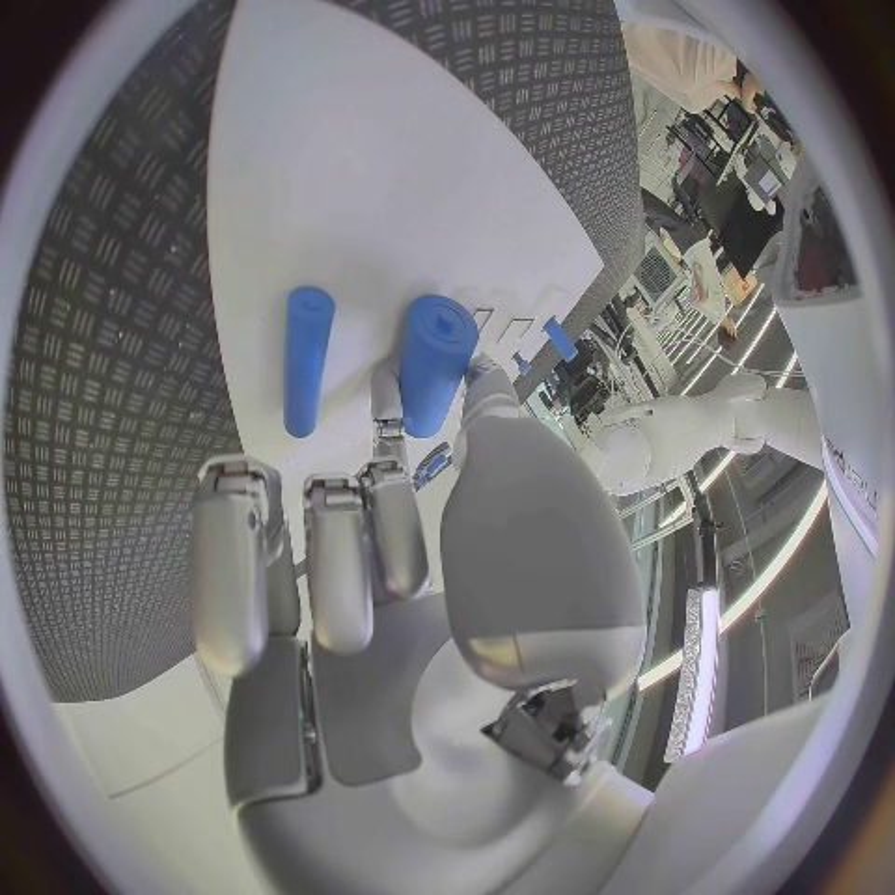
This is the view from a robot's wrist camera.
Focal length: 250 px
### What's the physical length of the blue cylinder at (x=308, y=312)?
around 4.8 cm

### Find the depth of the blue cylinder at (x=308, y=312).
around 6.2 cm

